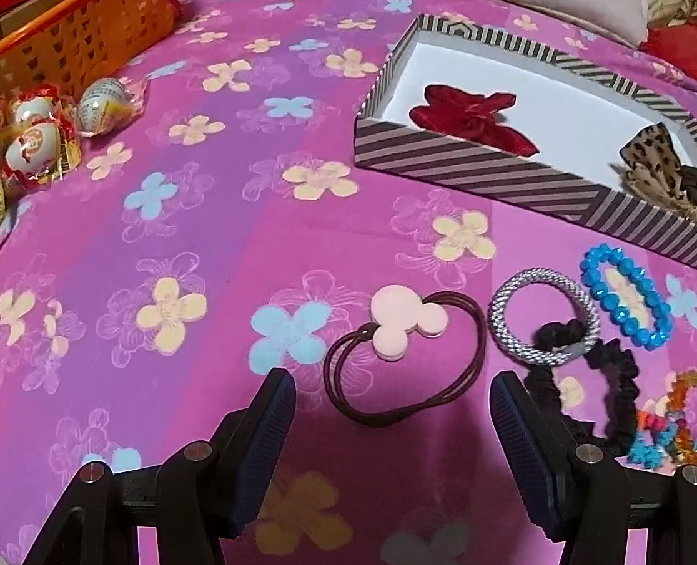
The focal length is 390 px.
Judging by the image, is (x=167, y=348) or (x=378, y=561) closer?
(x=378, y=561)

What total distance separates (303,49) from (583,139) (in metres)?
0.278

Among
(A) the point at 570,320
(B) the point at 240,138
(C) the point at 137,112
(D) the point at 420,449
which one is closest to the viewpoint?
(D) the point at 420,449

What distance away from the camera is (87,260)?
0.193 meters

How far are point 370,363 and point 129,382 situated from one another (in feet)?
0.373

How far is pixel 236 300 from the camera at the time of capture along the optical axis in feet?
0.592

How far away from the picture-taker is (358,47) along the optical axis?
1.116 ft

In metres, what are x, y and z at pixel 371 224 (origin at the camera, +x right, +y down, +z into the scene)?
(0.012, -0.031, 0.207)

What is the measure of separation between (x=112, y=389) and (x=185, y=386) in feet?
0.133

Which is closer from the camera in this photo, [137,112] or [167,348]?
[167,348]

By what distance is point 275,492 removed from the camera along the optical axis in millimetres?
133

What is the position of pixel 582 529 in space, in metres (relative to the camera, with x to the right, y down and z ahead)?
(0.040, 0.044, 0.048)

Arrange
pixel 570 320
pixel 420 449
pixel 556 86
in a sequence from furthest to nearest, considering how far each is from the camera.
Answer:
pixel 556 86 → pixel 570 320 → pixel 420 449

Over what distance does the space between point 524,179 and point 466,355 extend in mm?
108

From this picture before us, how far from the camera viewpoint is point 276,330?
0.172 m

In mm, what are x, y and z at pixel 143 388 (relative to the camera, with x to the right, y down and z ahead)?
(-95, 48, 154)

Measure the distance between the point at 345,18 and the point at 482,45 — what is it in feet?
0.593

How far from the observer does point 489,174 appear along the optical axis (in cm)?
20.3

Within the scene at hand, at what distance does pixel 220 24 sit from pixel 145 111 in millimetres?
213

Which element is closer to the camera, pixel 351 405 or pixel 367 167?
pixel 351 405

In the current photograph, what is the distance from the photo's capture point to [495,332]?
166 millimetres

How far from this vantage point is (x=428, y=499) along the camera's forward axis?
5.17 inches

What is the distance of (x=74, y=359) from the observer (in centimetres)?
15.9
